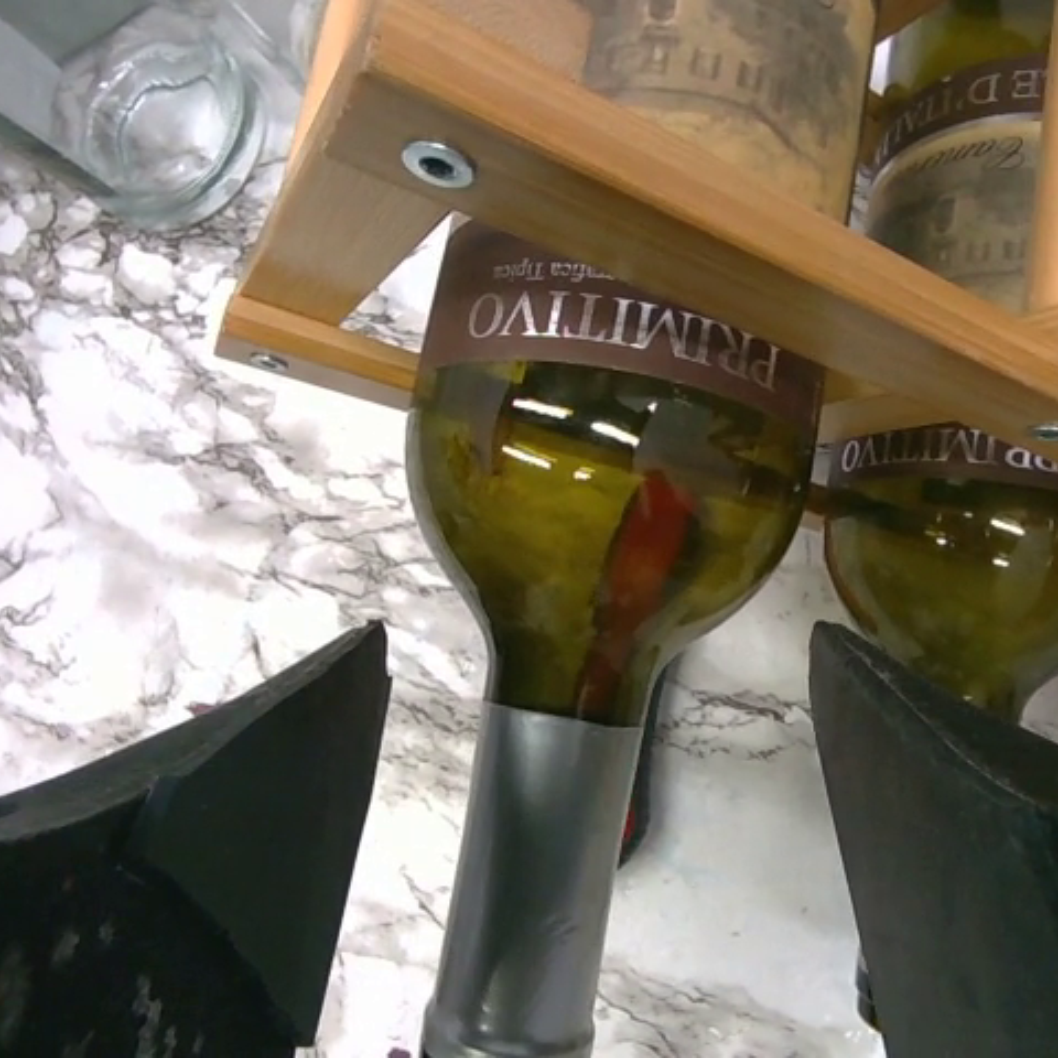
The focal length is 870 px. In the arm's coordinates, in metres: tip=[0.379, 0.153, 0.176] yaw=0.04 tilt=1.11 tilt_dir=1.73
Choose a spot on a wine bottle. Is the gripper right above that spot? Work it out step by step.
Wine bottle: pixel (609, 441)
Spot straight below the gripper: (594, 648)
Error right in the image ≈ 0.010 m
Error up in the image ≈ 0.029 m
Image right, in the arm's axes = (cos(yaw), sin(yaw)) = (cos(0.04), sin(0.04)) = (0.999, 0.040)
Image up, in the arm's axes = (-sin(yaw), cos(yaw)) = (-0.040, 0.999)
Move = error right · image right + error up · image up = 0.010 · (0.999, 0.040) + 0.029 · (-0.040, 0.999) = (0.009, 0.029) m
Goal = tip + move = (0.379, 0.153) + (0.009, 0.029) = (0.388, 0.182) m
Distance to move = √(0.009² + 0.029²) = 0.030 m
Lined up (within 0.02 m)? 0.030 ≥ 0.02, so no
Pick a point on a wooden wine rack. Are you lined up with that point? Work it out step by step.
Wooden wine rack: pixel (580, 175)
Spot straight below the gripper: (594, 648)
Error right in the image ≈ 0.019 m
Error up in the image ≈ 0.041 m
Image right, in the arm's axes = (cos(yaw), sin(yaw)) = (cos(0.04), sin(0.04)) = (0.999, 0.040)
Image up, in the arm's axes = (-sin(yaw), cos(yaw)) = (-0.040, 0.999)
Move = error right · image right + error up · image up = 0.019 · (0.999, 0.040) + 0.041 · (-0.040, 0.999) = (0.017, 0.042) m
Goal = tip + move = (0.379, 0.153) + (0.017, 0.042) = (0.396, 0.195) m
Distance to move = √(0.017² + 0.042²) = 0.045 m
Lined up (within 0.02 m)? 0.045 ≥ 0.02, so no
